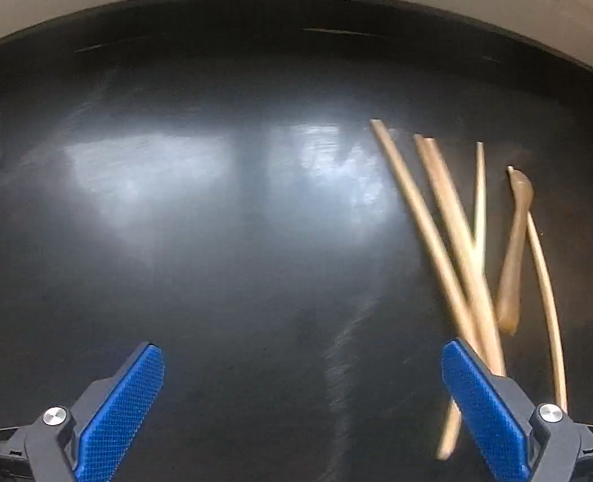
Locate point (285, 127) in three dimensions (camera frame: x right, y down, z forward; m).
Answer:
(-0.008, -0.084, 0.247)

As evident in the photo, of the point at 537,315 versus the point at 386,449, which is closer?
the point at 386,449

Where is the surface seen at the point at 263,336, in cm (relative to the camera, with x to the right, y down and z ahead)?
(-1.8, 5.2, 18.5)

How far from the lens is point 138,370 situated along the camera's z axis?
0.312 feet

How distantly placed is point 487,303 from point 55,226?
29.8 centimetres

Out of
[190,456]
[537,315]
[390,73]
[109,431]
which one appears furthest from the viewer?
[390,73]

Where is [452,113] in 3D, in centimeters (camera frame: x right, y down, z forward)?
(14.1, -11.7, 27.7)

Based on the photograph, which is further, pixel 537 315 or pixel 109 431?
pixel 537 315

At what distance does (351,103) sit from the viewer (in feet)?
0.872

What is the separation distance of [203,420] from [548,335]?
24.1cm

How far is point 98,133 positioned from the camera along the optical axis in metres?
0.232

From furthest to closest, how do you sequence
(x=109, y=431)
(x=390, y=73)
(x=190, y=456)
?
1. (x=390, y=73)
2. (x=190, y=456)
3. (x=109, y=431)

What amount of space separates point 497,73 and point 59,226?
46.0 centimetres

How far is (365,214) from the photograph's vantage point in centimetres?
22.3

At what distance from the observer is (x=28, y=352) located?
0.530 ft

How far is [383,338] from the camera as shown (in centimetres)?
19.1

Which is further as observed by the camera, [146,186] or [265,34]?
[265,34]

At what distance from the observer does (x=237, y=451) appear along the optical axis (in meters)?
0.158

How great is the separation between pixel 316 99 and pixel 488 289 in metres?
0.195

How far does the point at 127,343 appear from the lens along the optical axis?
6.87 inches

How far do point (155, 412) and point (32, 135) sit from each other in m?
0.252

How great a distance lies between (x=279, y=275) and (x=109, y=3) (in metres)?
0.324

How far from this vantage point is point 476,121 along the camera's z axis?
279 mm
